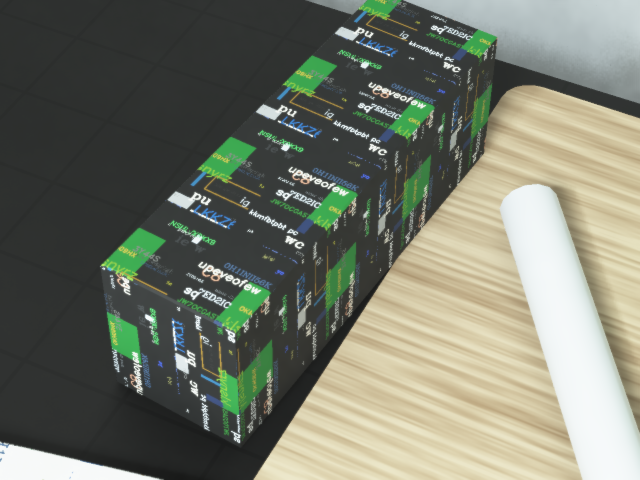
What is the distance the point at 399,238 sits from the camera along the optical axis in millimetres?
633

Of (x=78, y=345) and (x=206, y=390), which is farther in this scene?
(x=78, y=345)

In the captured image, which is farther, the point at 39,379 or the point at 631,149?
the point at 631,149

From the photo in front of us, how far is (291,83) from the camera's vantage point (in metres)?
0.615

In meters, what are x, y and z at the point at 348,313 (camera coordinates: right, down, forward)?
(0.011, 0.030, 0.617)

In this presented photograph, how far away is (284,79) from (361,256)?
0.148 meters

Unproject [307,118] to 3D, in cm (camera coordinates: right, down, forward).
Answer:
(-0.5, -4.8, 60.1)

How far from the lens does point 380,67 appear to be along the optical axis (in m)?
0.623

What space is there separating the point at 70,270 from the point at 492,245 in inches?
6.98

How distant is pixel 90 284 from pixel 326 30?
0.194 meters

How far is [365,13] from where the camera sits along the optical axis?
647 mm

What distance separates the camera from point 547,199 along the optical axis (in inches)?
24.89

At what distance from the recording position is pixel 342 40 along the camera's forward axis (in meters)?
0.634

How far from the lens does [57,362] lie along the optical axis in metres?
0.603

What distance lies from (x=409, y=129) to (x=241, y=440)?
137 mm

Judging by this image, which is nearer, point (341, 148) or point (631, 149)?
point (341, 148)

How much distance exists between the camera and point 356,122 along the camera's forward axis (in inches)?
23.61

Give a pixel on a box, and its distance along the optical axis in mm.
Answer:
[298, 216], 564 mm
